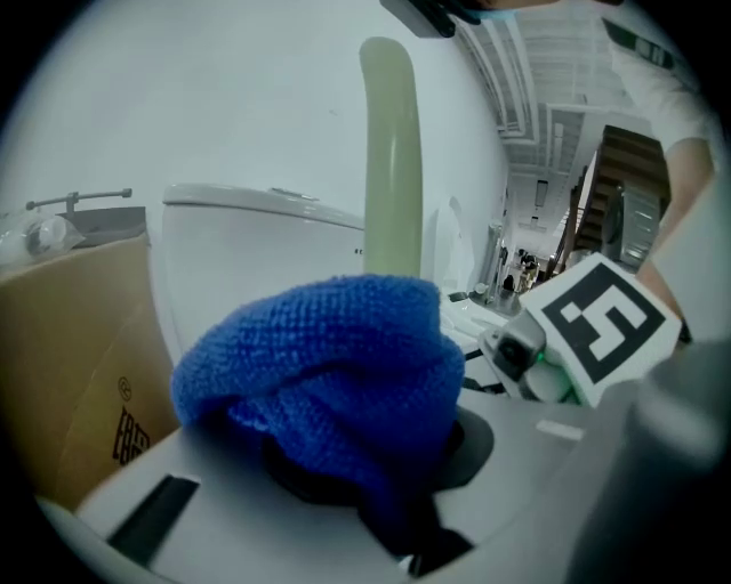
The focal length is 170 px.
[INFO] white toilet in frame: yes
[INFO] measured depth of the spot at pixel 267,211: 19.9 cm
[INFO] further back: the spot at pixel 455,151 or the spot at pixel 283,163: the spot at pixel 455,151
